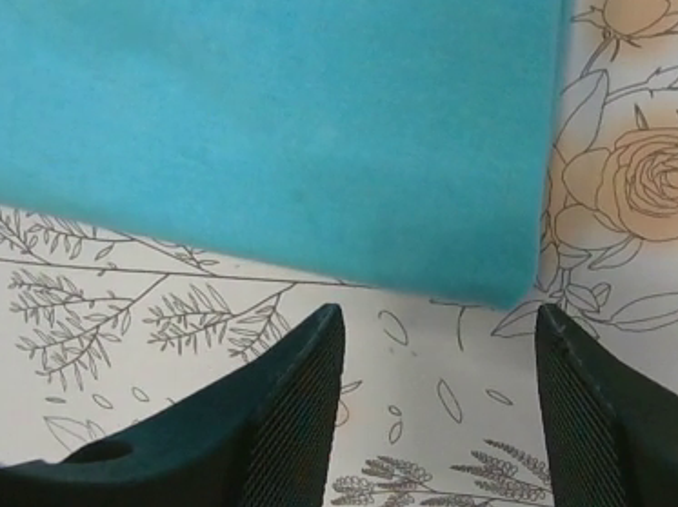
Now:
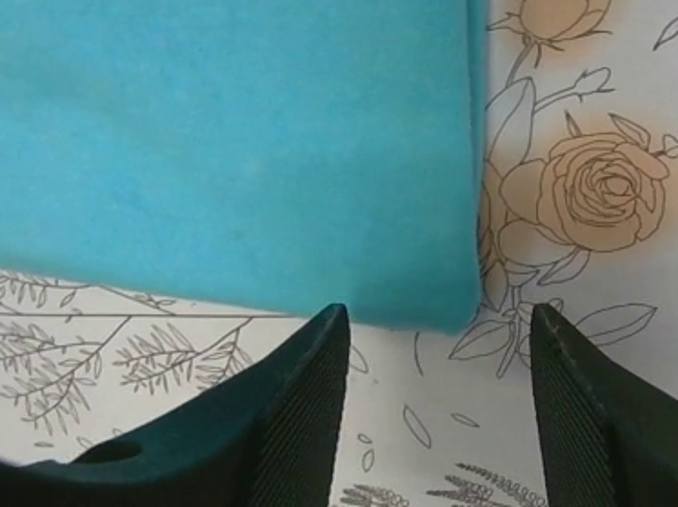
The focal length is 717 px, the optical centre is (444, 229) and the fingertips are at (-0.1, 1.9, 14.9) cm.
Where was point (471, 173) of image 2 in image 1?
[540, 155]
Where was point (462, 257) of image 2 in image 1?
[522, 236]
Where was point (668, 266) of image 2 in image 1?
out of view
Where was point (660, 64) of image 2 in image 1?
out of view
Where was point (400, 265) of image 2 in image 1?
[458, 240]
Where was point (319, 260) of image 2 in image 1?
[378, 228]
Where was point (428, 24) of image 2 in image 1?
[524, 8]
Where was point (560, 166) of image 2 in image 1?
[624, 156]
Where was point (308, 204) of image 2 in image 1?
[376, 172]
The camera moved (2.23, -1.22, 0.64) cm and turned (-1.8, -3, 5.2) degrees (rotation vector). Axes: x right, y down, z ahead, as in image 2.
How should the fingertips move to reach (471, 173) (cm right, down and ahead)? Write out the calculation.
In image 1: (540, 155)
Lens distortion: small
Corrected for the turn = (540, 155) rotated by (1.8, 3, -5.2) degrees = (571, 121)
Disparity in x = 571 - 471 = 100 px
Pixels from centre = 571 - 444 = 127 px
Depth = (focal length × move right - pixels from centre × move ahead) / disparity = (717 × 2.23 - 127 × 0.64) / 100 = (1598.91 - 81.28) / 100 = 1517.63 / 100 = 15.2 cm
Right of the camera = (x - centre x) × depth / focal length = (471 - 444) × 15.2 / 717 = 0.6 cm
Down from the camera = (y - centre y) × depth / focal length = (173 - 229) × 15.2 / 717 = -1.2 cm
Offset = (right, down, depth) - fingertips = (0.6, -1.2, 15.2) - (-0.1, 1.9, 14.9) = (0.7, -3.1, 0.3) cm
Would closing now pinch that exact spot? no
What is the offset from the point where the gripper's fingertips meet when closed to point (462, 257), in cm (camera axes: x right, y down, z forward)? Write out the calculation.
In image 1: (522, 236)
Lens distortion: small
Corrected for the turn = (522, 236) rotated by (1.8, 3, -5.2) degrees = (560, 205)
Disparity in x = 560 - 462 = 98 px
Pixels from centre = 560 - 444 = 116 px
Depth = (focal length × move right - pixels from centre × move ahead) / disparity = (717 × 2.23 - 116 × 0.64) / 98 = (1598.91 - 74.24) / 98 = 1524.67 / 98 = 15.6 cm
Right of the camera = (x - centre x) × depth / focal length = (462 - 444) × 15.6 / 717 = 0.4 cm
Down from the camera = (y - centre y) × depth / focal length = (257 - 229) × 15.6 / 717 = 0.6 cm
Offset = (right, down, depth) - fingertips = (0.4, 0.6, 15.6) - (-0.1, 1.9, 14.9) = (0.5, -1.3, 0.7) cm
Would closing now pinch that exact spot? maybe
